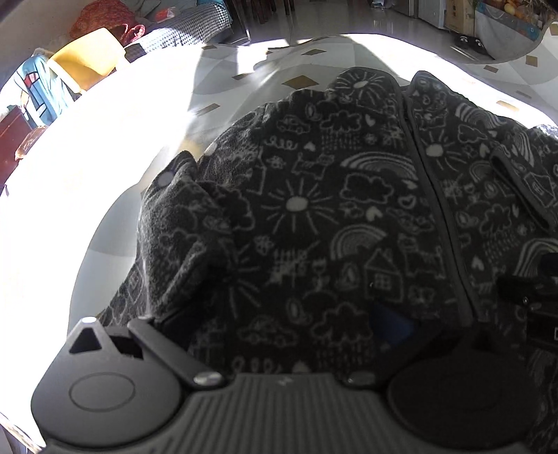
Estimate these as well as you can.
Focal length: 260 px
Tell me how far it is between the point at (344,39) and the grey-and-white diamond-patterned cover located at (223,80).
(1) 86 cm
(2) 51 cm
(3) 31 cm
(4) 18 cm
=> (3)
Tell me how far it is between the point at (157,343) and the point at (205,100).
(1) 177 cm
(2) 47 cm
(3) 114 cm
(4) 73 cm
=> (2)
Tell me how far it is between the point at (244,73) and the point at (147,142).
(1) 5 cm
(2) 29 cm
(3) 17 cm
(4) 9 cm
=> (2)
Tell me how far it is between the point at (109,145) and the point at (121,80).
(1) 11 cm
(2) 24 cm
=> (2)
So how far away from us is the grey-and-white diamond-patterned cover located at (223,80) in this picture?
(1) 46 cm
(2) 98 cm
=> (1)
i need the depth for the point at (244,73)
(1) 72 cm
(2) 33 cm
(3) 49 cm
(4) 23 cm
=> (3)
